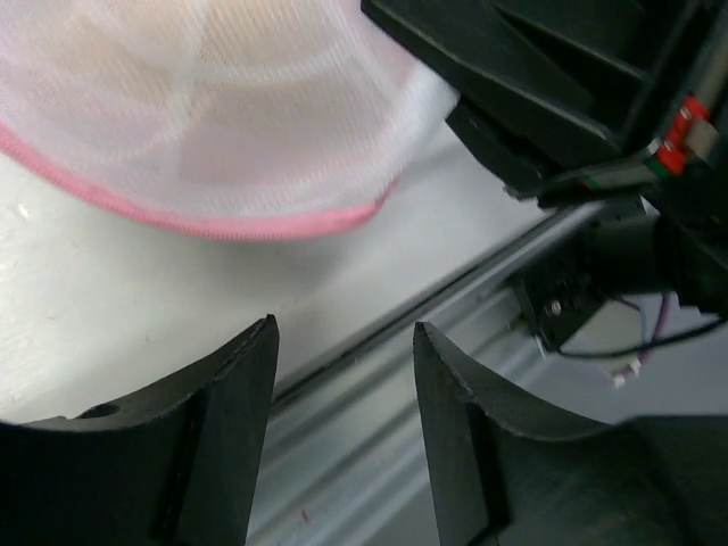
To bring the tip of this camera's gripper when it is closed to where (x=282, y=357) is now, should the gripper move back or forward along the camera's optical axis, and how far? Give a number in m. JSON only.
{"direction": "forward", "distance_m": 0.086}

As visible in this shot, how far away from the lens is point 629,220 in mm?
341

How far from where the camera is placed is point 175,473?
0.07 m

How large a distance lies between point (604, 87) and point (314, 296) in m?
0.17

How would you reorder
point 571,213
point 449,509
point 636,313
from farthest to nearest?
point 636,313 → point 571,213 → point 449,509

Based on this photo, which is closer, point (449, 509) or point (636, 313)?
point (449, 509)

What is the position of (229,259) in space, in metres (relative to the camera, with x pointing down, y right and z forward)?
(-0.008, -0.067, 0.226)

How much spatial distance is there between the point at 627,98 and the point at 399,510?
0.788ft

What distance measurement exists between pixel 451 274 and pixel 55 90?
243mm

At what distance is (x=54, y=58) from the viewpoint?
0.348 ft

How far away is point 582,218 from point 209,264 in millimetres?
306

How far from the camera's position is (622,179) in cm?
12.7

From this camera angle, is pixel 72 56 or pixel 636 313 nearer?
pixel 72 56

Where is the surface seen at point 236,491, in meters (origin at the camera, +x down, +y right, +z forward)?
(0.051, -0.030, 0.104)

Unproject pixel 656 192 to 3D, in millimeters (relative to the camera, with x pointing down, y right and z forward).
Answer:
(-24, 86, 128)

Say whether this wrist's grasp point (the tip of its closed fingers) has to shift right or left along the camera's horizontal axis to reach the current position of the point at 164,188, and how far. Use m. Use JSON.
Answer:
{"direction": "left", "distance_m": 0.045}

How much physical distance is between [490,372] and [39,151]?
12.2 centimetres

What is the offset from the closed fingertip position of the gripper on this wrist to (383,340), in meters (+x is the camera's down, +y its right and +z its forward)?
(0.021, 0.019, 0.120)

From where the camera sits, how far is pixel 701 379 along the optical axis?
47.5 cm

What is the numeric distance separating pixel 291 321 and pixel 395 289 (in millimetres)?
72

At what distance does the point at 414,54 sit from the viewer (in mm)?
122

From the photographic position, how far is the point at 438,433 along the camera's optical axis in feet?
0.35

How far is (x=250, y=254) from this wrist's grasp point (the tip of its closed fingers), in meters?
0.10

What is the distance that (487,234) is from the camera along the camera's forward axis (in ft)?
1.07

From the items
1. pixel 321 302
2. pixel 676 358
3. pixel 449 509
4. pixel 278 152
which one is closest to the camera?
pixel 449 509

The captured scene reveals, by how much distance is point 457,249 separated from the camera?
310 millimetres

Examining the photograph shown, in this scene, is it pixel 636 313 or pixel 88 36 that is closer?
pixel 88 36
